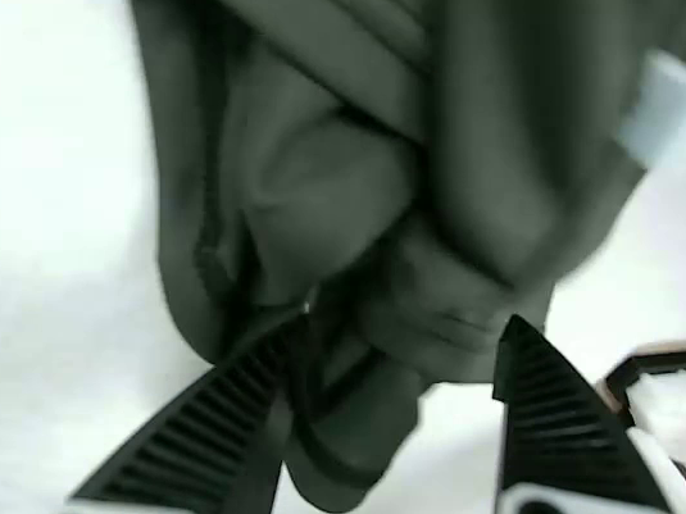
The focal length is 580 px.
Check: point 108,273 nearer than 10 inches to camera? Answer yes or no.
Yes
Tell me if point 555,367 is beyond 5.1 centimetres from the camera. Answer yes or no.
Yes
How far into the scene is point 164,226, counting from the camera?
The depth is 13.3 centimetres.
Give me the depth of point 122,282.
14.9 centimetres or so.
